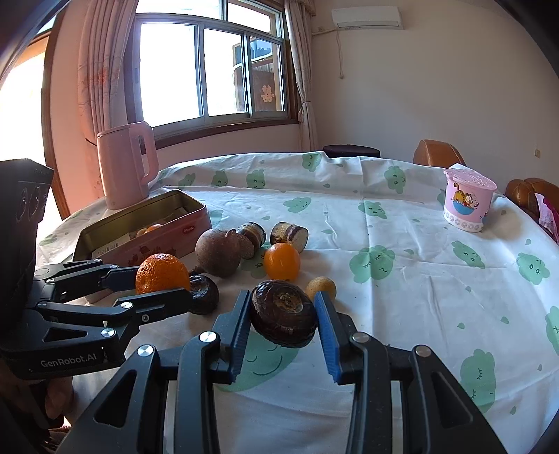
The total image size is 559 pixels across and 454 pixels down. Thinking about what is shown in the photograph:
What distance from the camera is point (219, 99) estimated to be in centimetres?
143.4

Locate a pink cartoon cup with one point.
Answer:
[468, 199]

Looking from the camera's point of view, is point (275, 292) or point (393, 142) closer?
point (275, 292)

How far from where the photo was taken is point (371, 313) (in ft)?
0.517

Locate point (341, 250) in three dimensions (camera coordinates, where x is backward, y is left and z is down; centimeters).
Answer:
(-23.4, -6.7, 1.1)

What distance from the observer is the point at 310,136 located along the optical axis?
2.206 metres

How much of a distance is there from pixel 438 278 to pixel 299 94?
7.969 ft

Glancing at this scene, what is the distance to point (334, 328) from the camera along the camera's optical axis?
0.275ft

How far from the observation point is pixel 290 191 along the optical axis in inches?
15.99

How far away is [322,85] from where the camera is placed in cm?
205.0

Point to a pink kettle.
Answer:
[126,164]

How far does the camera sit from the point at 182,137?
1212 millimetres

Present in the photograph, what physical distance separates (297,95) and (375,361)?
2.568 metres

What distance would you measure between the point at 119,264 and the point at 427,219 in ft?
1.438

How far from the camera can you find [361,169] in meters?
0.387

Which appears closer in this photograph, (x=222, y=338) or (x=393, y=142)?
(x=222, y=338)

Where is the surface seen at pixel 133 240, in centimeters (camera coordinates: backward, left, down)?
(-19.9, 16.5, 0.0)

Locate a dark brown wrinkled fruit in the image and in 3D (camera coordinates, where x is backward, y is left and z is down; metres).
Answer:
(283, 323), at (-0.099, -0.001, 0.040)

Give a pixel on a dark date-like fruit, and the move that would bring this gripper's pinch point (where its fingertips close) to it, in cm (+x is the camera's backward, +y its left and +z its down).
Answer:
(204,293), offset (-3.6, 6.5, 0.8)

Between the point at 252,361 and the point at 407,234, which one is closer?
the point at 252,361

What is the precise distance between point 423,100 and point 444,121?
303 millimetres
